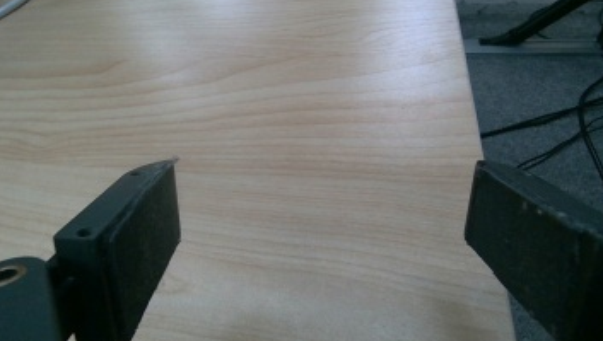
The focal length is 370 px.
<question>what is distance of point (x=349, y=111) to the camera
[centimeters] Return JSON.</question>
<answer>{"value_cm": 17.6}</answer>
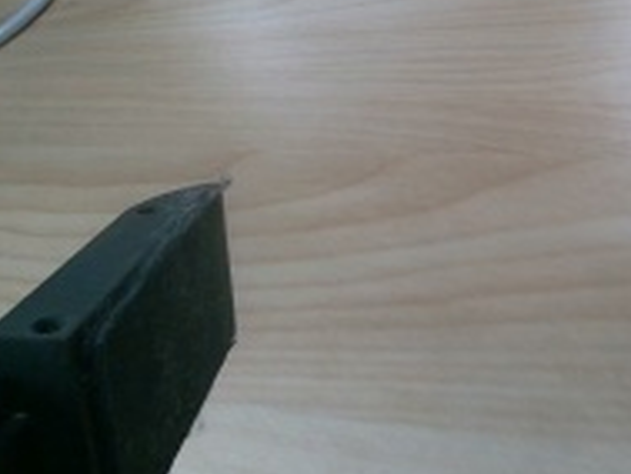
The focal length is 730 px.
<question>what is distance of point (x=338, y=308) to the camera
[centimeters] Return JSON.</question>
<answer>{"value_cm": 19.3}</answer>
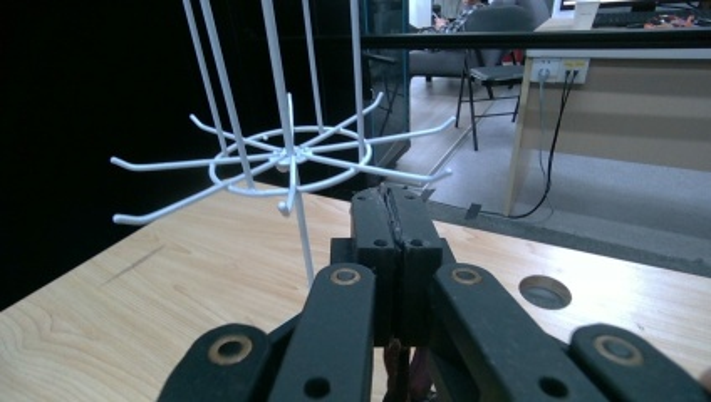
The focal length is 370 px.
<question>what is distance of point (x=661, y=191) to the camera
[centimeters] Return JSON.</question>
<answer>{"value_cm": 168.4}</answer>
